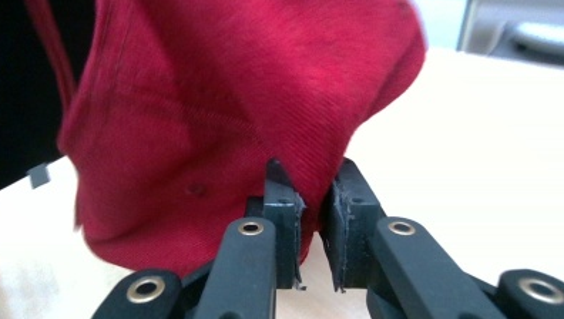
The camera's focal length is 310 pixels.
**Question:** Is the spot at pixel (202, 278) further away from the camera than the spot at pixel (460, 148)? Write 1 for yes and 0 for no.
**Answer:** 0

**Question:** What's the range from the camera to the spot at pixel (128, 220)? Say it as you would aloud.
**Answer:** thirteen centimetres

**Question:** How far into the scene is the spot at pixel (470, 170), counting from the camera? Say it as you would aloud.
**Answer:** thirty centimetres

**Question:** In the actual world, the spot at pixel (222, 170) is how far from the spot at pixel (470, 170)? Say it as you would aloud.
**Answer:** twenty-seven centimetres

